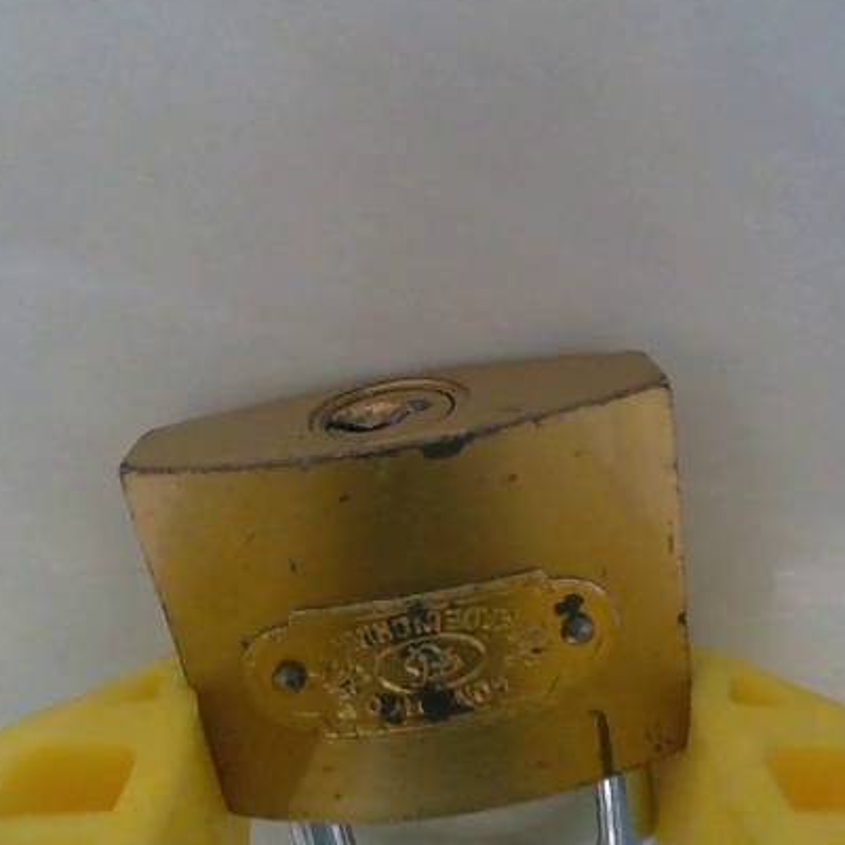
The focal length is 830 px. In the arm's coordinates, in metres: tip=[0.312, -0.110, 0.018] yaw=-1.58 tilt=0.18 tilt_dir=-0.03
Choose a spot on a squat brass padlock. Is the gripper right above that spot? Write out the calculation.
Squat brass padlock: pixel (418, 578)
Going straight down, the gripper lands at: (452, 705)
Error right in the picture ≈ -0.003 m
Error up in the picture ≈ 0.026 m
Picture right, in the arm's axes = (cos(yaw), sin(yaw)) = (cos(-1.58), sin(-1.58)) = (-0.009, -1.000)
Picture up, in the arm's axes = (-sin(yaw), cos(yaw)) = (1.000, -0.009)
Move = error right × picture right + error up × picture up = -0.003 × (-0.009, -1.000) + 0.026 × (1.000, -0.009) = (0.026, 0.003) m
New position = tip + move = (0.312, -0.110) + (0.026, 0.003) = (0.338, -0.107) m
Length of the move = √(0.026² + 0.003²) = 0.026 m
Lined up (within 0.02 m)? 0.026 ≥ 0.02, so no
